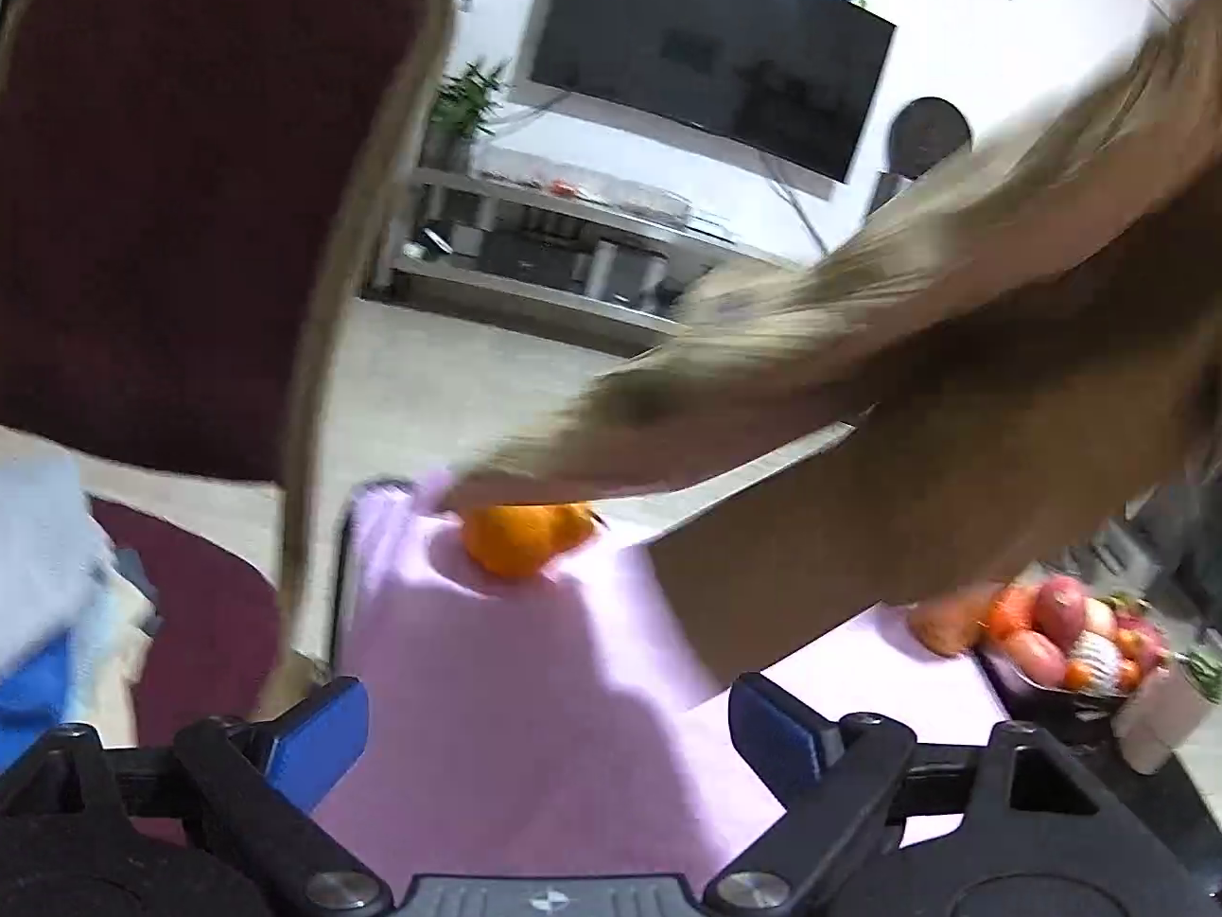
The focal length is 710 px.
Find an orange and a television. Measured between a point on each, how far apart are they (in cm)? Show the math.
Orange: at (526, 541), depth ≈ 57.8 cm
Television: at (710, 68), depth ≈ 206.7 cm
Offset across the image ≈ 169.8 cm
Depth offset = 206.7 - 57.8 = 148.9 cm
Straight-line distance = √(offset across the image² + depth offset²) = √(169.8² + 148.9²) = 225.8 cm
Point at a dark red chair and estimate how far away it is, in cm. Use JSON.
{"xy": [190, 182], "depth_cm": 40.6}
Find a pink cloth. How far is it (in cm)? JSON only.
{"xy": [531, 702], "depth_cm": 50.0}
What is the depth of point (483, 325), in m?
2.380
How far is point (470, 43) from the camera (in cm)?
204.6
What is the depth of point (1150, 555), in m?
2.155
